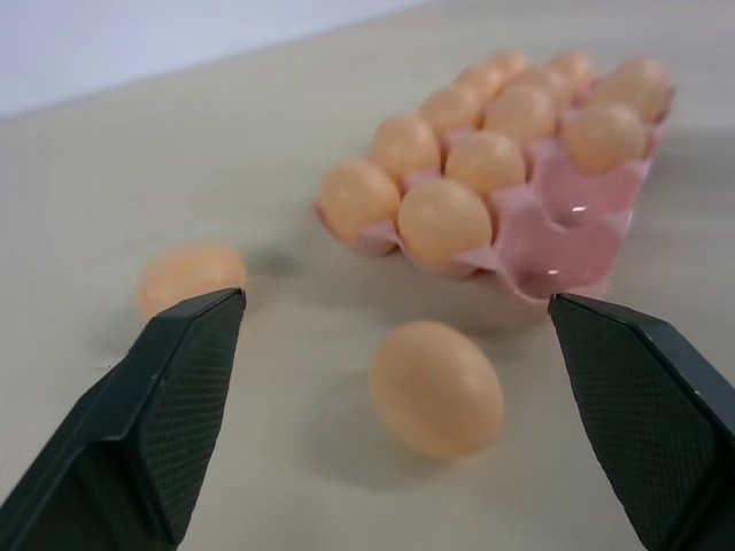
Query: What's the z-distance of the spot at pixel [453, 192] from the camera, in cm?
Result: ~21.4 centimeters
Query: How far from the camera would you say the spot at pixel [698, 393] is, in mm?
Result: ~61 millimeters
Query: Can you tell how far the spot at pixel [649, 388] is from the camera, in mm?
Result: ~68 millimeters
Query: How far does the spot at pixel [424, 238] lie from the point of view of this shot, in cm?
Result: ~21.9 centimeters
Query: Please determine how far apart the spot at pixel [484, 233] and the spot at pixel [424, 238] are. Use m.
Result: ~0.028 meters
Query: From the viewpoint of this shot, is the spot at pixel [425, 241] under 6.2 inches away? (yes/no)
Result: no
